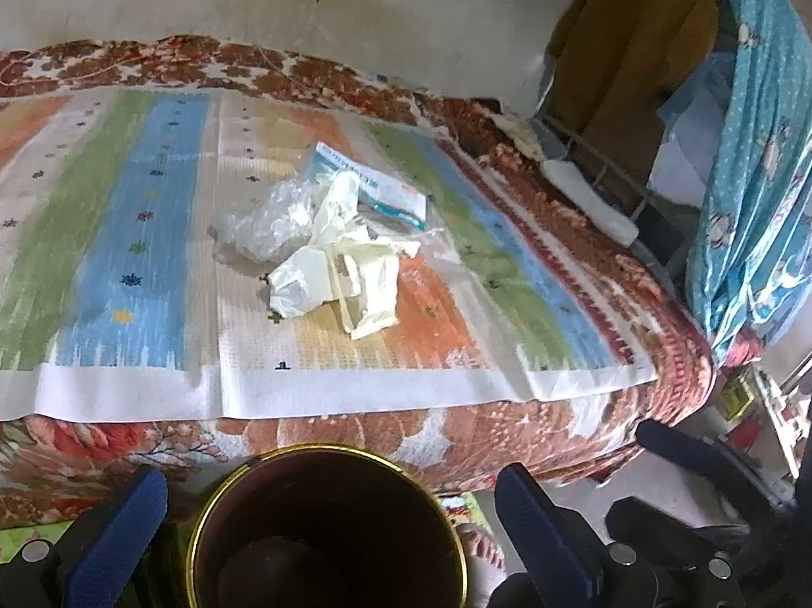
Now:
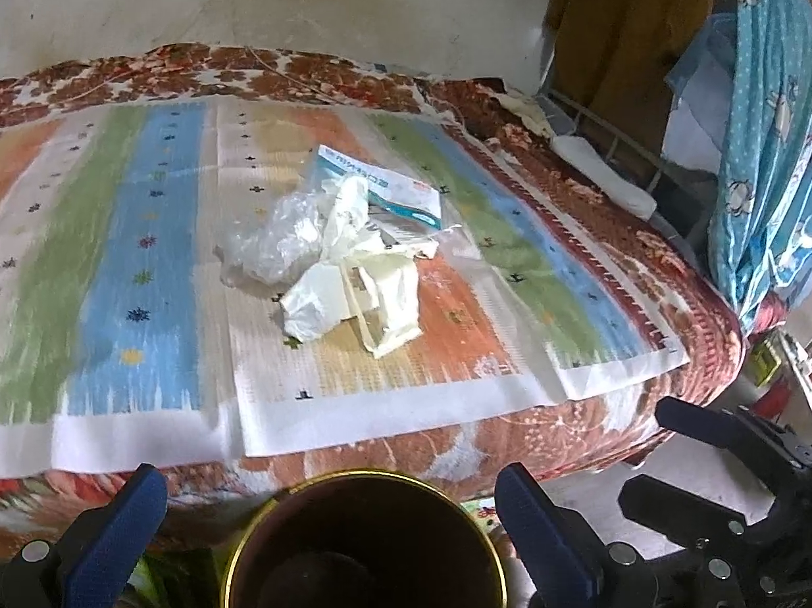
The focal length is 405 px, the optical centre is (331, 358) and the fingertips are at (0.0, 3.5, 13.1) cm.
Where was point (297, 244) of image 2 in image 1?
[289, 226]
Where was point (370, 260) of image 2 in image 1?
[355, 248]
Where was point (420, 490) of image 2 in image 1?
[388, 471]
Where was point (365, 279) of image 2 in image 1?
[349, 265]
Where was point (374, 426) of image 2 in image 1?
[346, 402]
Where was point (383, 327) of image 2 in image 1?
[363, 310]
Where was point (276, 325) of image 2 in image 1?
[262, 301]
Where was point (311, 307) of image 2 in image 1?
[296, 285]
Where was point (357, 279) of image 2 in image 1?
[342, 265]
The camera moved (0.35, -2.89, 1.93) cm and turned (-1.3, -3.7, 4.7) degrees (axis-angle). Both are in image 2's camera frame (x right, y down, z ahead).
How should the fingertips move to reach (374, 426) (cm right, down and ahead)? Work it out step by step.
In image 1: (346, 402)
Lens distortion: small
Corrected for the turn = (346, 402) rotated by (1.3, 3.7, -4.7) degrees = (375, 390)
Shift in y = 390 - 426 = -36 px
Pixels from centre = 390 - 358 = 32 px
Depth = (focal length * move down - pixels from centre * move ahead) / shift = (405 * (-2.89) - 32 * 1.93) / (-36) = (-1170.45 - 61.76) / (-36) = -1232.21 / (-36) = 34.2 cm
Right of the camera = (x - centre x) * depth / focal length = (374 - 331) * 34.2 / 405 = 3.6 cm
Down from the camera = (y - centre y) * depth / focal length = (426 - 358) * 34.2 / 405 = 5.7 cm
Offset = (right, down, depth) - fingertips = (3.6, 5.7, 34.2) - (0.0, 3.5, 13.1) = (3.6, 2.2, 21.1) cm
Between the fingers? no
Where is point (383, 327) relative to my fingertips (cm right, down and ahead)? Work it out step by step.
In image 1: (363, 310)
Lens distortion: small
Corrected for the turn = (363, 310) rotated by (1.3, 3.7, -4.7) degrees = (385, 297)
Shift in y = 297 - 327 = -30 px
Pixels from centre = 297 - 358 = -61 px
Depth = (focal length * move down - pixels from centre * move ahead) / shift = (405 * (-2.89) - (-61) * 1.93) / (-30) = (-1170.45 - (-117.73)) / (-30) = -1052.72 / (-30) = 35.1 cm
Right of the camera = (x - centre x) * depth / focal length = (383 - 331) * 35.1 / 405 = 4.5 cm
Down from the camera = (y - centre y) * depth / focal length = (327 - 358) * 35.1 / 405 = -2.7 cm
Offset = (right, down, depth) - fingertips = (4.5, -2.7, 35.1) - (0.0, 3.5, 13.1) = (4.5, -6.2, 22.0) cm
Between the fingers? no
